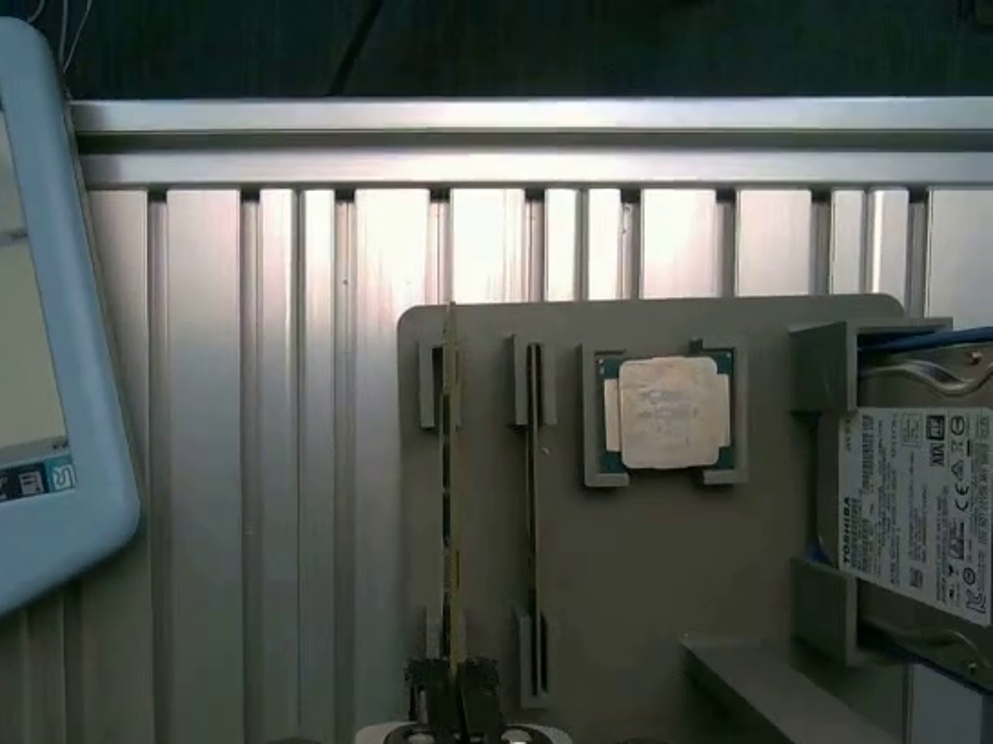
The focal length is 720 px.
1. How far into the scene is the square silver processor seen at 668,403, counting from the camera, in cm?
28 centimetres
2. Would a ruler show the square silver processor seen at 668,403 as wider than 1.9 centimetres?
Yep
